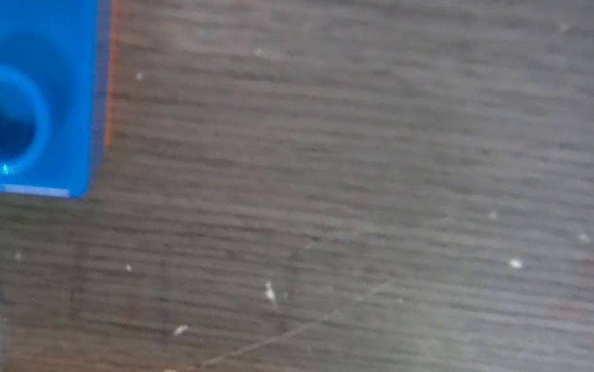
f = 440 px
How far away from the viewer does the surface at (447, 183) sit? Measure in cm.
8.6 cm
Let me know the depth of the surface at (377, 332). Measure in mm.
91 mm
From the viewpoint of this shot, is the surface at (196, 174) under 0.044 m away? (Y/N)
N
